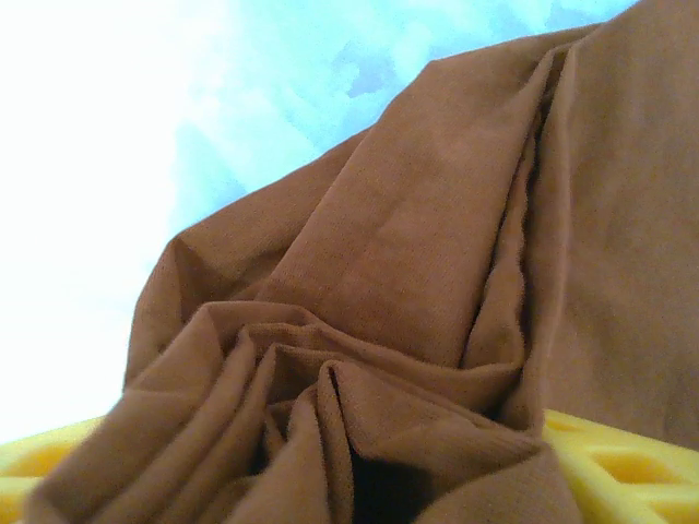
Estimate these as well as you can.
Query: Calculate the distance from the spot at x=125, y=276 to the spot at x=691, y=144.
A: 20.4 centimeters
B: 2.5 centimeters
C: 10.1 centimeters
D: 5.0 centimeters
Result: A
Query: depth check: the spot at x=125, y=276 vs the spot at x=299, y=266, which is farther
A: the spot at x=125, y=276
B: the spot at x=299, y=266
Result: A
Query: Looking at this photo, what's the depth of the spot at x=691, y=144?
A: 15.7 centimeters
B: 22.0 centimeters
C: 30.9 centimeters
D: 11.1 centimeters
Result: A
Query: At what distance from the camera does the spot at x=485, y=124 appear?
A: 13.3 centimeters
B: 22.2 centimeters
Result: A
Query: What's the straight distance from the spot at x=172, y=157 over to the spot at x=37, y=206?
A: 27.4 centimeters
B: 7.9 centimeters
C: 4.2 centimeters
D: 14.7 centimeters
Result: C
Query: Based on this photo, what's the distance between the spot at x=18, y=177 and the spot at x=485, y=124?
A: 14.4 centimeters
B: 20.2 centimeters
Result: A
